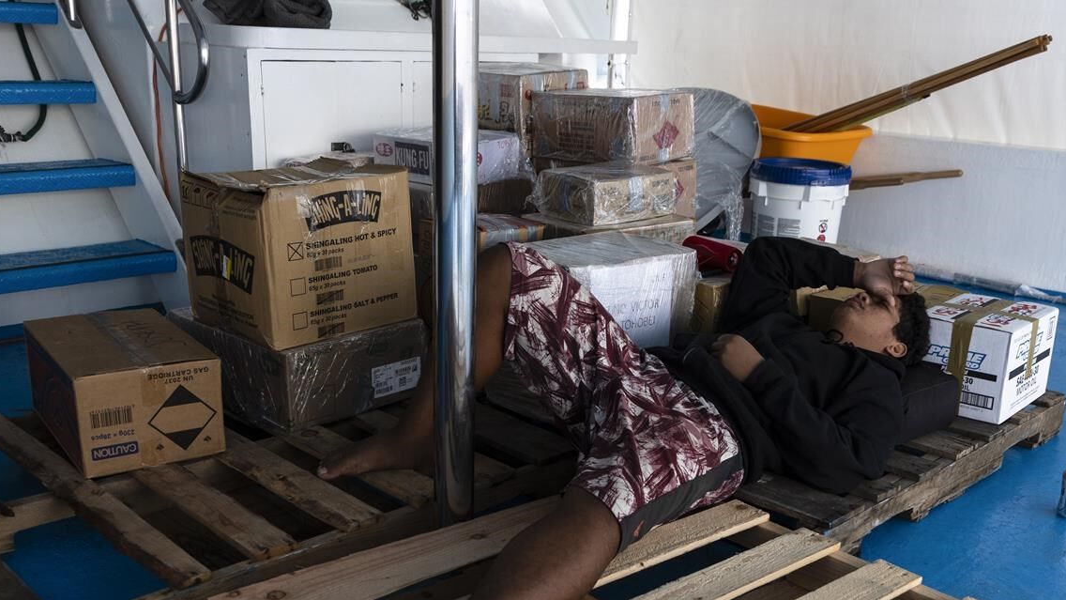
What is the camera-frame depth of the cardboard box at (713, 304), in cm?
311.5
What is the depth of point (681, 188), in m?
3.875
